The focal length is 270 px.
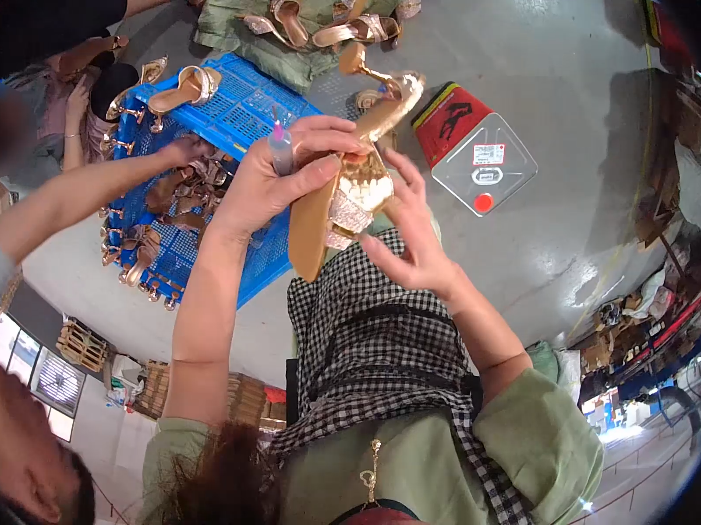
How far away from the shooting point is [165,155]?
0.41 meters

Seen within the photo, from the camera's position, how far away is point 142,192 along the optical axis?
729 millimetres

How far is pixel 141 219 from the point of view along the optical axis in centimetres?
90.0

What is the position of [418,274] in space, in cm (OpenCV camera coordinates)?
(6.9, 1.2, 26.6)

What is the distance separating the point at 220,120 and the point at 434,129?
556 mm

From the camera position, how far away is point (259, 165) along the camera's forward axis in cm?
19.9

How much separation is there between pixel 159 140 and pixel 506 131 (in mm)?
960

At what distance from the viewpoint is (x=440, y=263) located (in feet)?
0.91

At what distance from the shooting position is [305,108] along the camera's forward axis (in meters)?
0.76

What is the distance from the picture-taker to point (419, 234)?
0.25 meters

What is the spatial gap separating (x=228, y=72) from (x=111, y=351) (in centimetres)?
876.6

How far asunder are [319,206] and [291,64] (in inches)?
29.18

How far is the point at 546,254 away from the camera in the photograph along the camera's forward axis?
48.82 inches

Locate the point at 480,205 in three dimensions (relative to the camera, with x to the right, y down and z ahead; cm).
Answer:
(36.8, -15.7, 68.2)

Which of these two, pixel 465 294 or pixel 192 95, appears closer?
pixel 465 294

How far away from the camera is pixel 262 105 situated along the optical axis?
0.60 metres

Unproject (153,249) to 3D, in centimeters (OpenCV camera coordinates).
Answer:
(-80.6, -4.9, 88.9)

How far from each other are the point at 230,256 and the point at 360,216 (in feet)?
0.44

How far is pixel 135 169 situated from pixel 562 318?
112.91 inches
